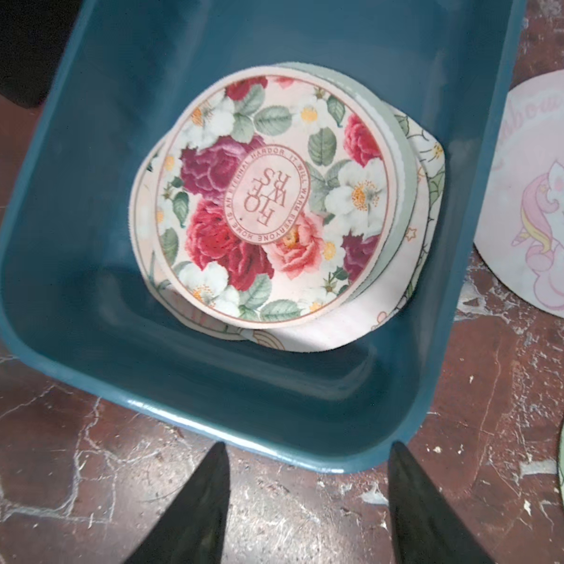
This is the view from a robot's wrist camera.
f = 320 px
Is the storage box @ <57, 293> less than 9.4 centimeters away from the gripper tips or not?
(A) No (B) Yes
(A) No
